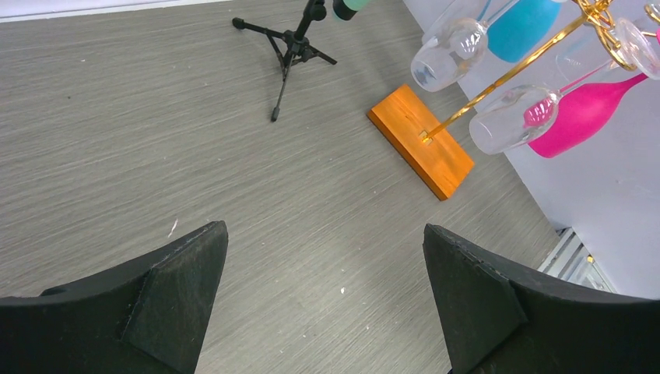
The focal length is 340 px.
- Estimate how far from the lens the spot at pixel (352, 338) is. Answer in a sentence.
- The estimated depth of the spot at pixel (352, 338) from the camera is 18.0 inches.
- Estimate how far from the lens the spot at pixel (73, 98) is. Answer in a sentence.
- The estimated depth of the spot at pixel (73, 98) from the camera is 16.5 inches.
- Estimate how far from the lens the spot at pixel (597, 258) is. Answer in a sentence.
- The estimated depth of the spot at pixel (597, 258) from the camera is 29.2 inches.
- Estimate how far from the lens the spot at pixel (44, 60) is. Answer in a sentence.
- The estimated depth of the spot at pixel (44, 60) from the camera is 16.5 inches.
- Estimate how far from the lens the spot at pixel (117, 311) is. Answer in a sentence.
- The estimated depth of the spot at pixel (117, 311) from the camera is 2.9 inches.
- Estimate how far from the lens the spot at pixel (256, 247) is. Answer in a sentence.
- The estimated depth of the spot at pixel (256, 247) from the camera is 17.6 inches.
